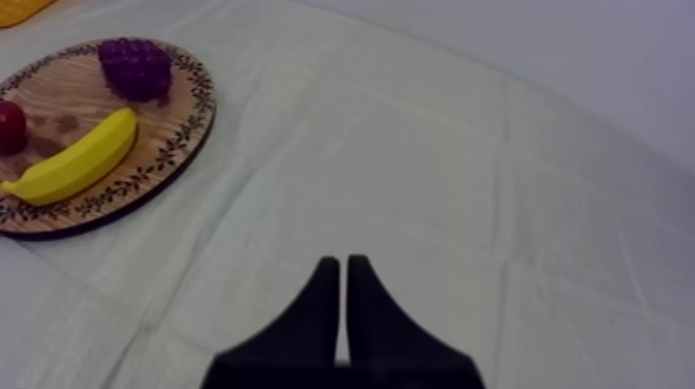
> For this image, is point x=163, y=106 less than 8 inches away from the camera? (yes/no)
No.
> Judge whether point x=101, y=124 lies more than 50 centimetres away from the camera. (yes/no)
No.
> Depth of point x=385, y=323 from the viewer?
Approx. 7.6 centimetres.
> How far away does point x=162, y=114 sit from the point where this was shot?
Approx. 37.6 centimetres.
